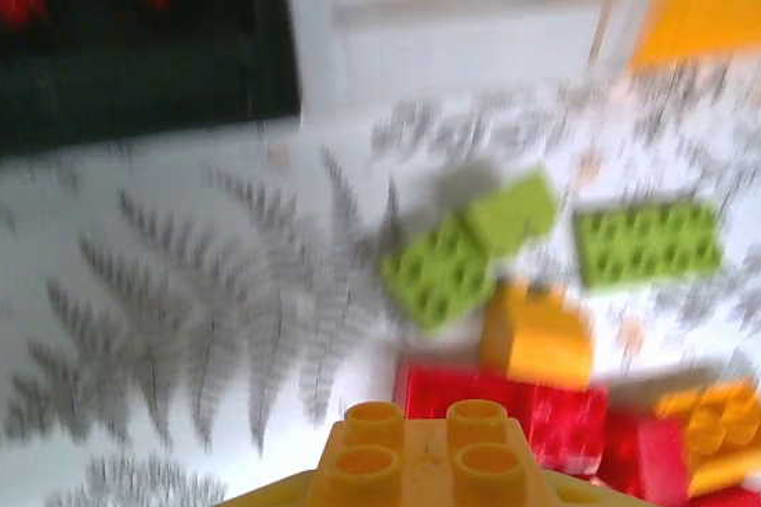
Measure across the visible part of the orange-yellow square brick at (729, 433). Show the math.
Actual size ≈ 3.6 cm
Opposite edges: (710, 386), (747, 477)
Size in pixels = sqrt((747 - 710)^2 + (477 - 386)^2) = 98 px
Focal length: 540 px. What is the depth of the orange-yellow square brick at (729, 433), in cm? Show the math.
Distance from the camera = focal length * actual size / size in pixels = 540 * 3.6 / 98 = 19.8 cm
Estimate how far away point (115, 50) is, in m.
0.184
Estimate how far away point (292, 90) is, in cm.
16.3
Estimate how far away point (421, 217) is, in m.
0.210
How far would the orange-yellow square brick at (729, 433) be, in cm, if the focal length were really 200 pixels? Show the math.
Distance from the camera = focal length * actual size / size in pixels = 200 * 3.6 / 98 = 7.3 cm
